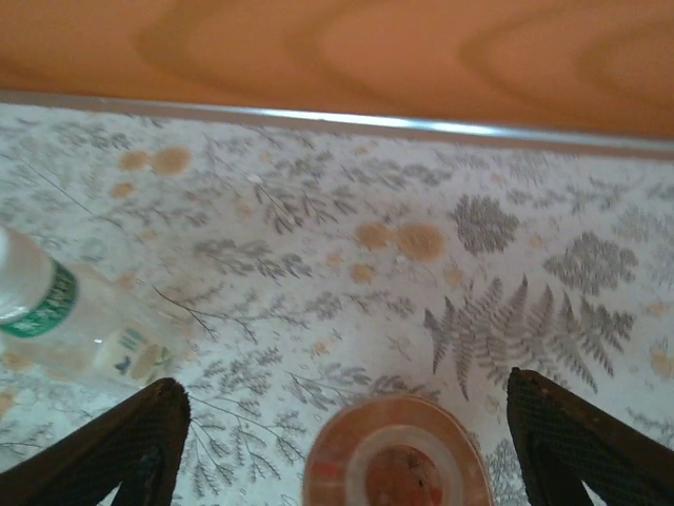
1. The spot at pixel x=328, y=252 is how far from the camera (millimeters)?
Approx. 347mm
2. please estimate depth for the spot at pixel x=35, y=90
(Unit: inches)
Approx. 20.2in
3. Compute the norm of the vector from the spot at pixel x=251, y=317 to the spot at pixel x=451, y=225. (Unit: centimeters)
Approx. 18.5cm
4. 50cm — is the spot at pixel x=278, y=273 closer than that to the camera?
Yes
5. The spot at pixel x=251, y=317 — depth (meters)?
Approx. 0.320m
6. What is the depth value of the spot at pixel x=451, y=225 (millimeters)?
Approx. 355mm
